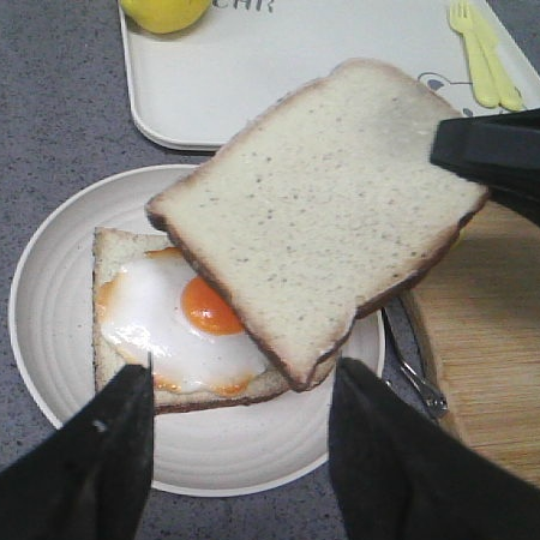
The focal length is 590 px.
Looking at the gripper, you'd find the egg off to the left in this shot.
Decreasing the gripper's distance from the bread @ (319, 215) requires a lateral move to the right.
The correct sideways move for the gripper to avoid the cutting board @ (517, 315) is to the left.
